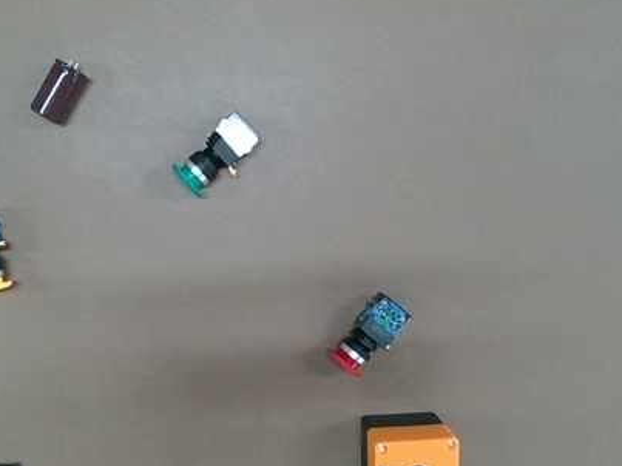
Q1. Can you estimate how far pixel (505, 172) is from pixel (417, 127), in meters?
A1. 0.095m

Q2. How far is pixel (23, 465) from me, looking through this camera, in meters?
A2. 0.561m

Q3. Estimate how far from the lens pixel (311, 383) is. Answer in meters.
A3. 0.588m

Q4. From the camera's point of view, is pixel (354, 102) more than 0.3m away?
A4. yes

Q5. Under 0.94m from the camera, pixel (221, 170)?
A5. yes

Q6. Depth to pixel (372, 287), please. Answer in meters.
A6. 0.586m

